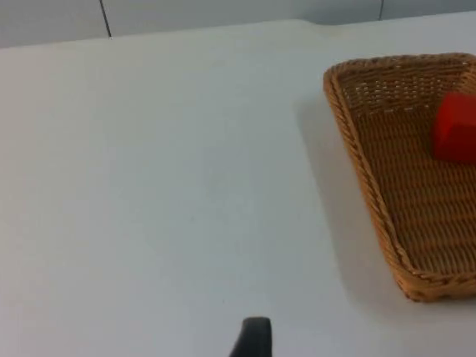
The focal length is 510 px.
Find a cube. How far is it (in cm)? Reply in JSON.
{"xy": [463, 127], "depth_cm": 51.9}
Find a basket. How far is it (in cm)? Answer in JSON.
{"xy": [362, 175], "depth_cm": 48.0}
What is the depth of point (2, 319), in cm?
46.1
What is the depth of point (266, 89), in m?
0.672
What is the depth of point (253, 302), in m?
0.462
